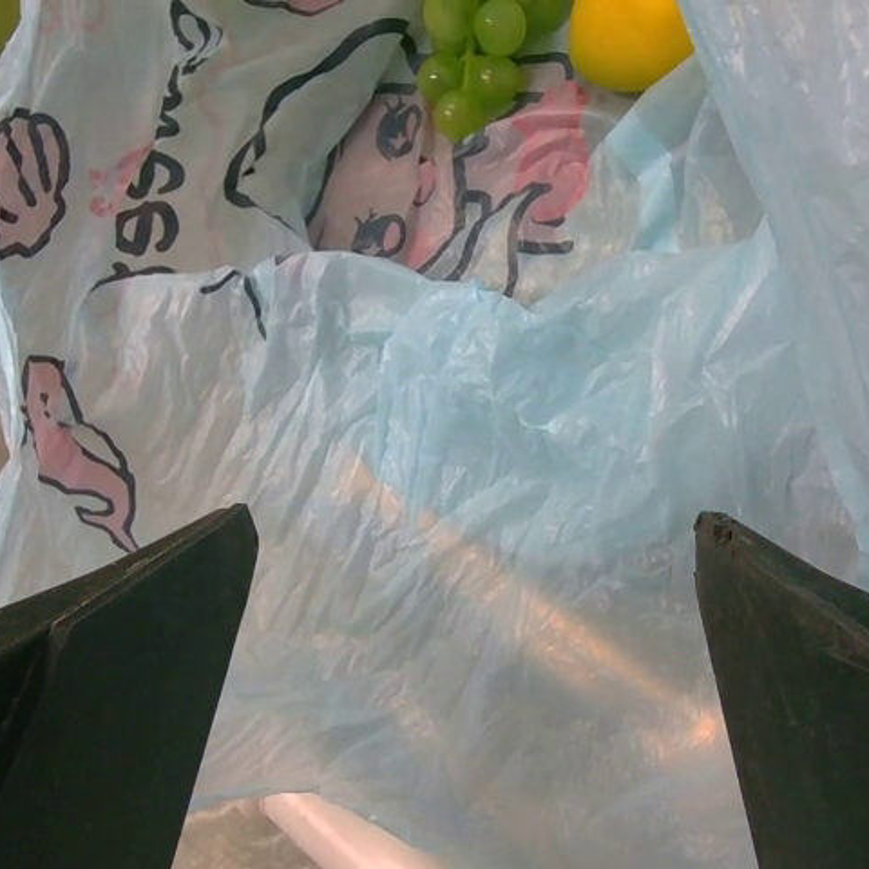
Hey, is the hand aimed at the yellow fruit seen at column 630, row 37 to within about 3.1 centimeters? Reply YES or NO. NO.
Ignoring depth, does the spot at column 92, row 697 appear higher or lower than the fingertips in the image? Lower.
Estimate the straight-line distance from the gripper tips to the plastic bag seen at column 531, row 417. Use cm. roughly 4.8 centimeters
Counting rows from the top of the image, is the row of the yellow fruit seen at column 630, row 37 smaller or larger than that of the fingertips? Smaller.
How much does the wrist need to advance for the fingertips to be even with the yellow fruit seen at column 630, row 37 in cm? Roughly 16.7 centimeters.
